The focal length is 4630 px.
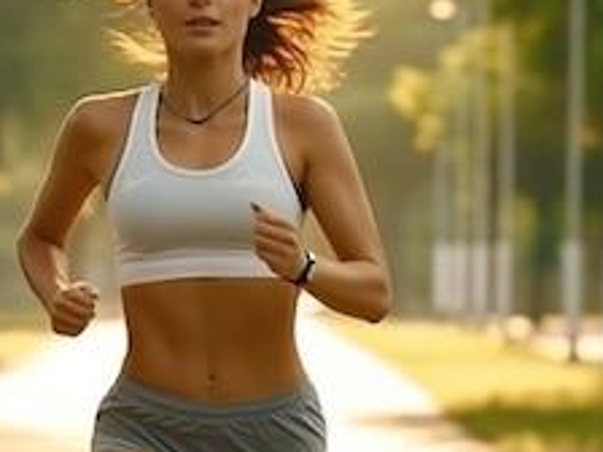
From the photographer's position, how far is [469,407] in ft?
120

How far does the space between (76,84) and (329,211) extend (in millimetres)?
70469

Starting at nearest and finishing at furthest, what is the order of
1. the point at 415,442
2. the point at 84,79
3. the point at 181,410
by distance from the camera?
the point at 181,410, the point at 415,442, the point at 84,79

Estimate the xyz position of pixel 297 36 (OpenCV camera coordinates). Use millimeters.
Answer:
(-7, -343, 8358)

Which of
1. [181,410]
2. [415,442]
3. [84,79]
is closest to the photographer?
[181,410]

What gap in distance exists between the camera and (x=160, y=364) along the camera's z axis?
799 centimetres

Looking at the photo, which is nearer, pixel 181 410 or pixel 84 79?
pixel 181 410

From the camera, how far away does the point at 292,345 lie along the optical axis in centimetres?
807

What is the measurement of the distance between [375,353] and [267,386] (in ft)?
170

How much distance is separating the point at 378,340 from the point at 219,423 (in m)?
62.9

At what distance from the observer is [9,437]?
103 ft

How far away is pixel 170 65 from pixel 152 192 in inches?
11.8

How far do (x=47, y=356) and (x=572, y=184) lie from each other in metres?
8.16

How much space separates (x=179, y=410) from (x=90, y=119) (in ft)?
1.83

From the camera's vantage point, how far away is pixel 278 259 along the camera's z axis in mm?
7666

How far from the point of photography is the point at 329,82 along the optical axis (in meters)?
8.57

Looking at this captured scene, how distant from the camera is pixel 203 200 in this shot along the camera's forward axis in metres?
7.88

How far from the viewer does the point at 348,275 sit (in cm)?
793

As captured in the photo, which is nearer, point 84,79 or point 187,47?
point 187,47

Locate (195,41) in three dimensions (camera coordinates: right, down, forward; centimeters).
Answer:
(-19, -32, 806)

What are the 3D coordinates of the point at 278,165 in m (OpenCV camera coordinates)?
(-0.04, -0.10, 7.97)

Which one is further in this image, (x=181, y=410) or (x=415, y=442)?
(x=415, y=442)

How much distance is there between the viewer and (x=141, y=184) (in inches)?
313
